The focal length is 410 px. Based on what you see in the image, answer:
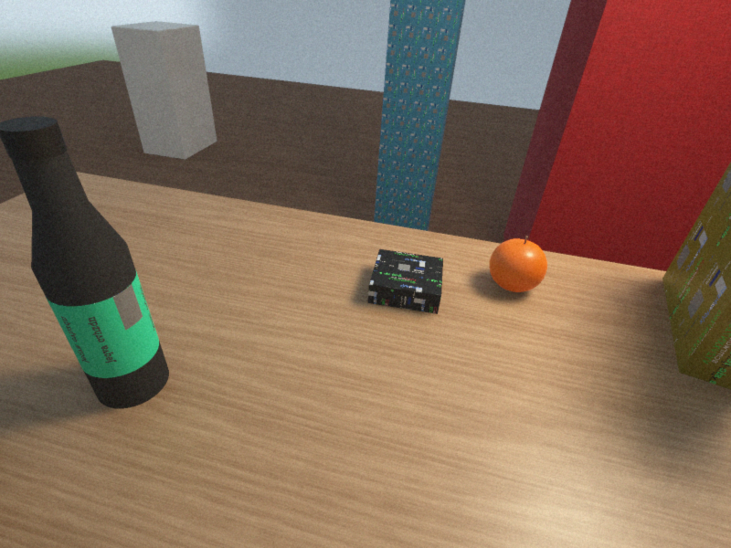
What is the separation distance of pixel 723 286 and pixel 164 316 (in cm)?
56.2

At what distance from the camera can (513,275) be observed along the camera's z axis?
487 millimetres

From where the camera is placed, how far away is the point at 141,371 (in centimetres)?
34.5

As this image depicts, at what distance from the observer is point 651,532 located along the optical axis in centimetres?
29.7

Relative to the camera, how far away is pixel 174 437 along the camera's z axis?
33.6 centimetres

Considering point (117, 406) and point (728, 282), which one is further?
point (728, 282)

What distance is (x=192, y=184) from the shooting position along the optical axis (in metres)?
2.407

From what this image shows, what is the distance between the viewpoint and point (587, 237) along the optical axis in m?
1.414

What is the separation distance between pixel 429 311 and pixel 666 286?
32.5 cm

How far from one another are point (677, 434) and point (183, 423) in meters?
0.429

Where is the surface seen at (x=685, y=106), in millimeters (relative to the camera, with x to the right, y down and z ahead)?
(881, -461, 1139)

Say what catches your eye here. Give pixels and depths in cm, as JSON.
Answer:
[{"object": "box", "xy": [407, 281], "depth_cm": 47.8}, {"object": "bottle", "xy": [85, 270], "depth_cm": 27.8}]

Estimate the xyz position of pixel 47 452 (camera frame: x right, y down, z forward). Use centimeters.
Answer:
(-24.6, 13.8, 32.1)

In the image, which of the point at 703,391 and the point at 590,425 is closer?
the point at 590,425

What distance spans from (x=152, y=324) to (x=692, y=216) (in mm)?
1543

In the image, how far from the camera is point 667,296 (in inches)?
20.61

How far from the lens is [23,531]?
0.276 m

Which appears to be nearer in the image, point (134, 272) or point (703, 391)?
point (134, 272)
